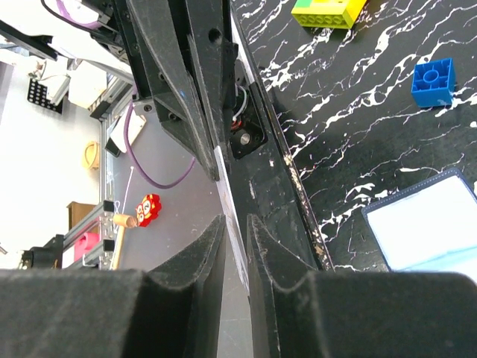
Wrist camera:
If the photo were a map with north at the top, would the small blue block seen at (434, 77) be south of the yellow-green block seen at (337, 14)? yes
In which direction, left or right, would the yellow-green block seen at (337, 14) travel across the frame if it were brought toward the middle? left
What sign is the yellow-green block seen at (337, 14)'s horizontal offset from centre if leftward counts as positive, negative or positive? negative
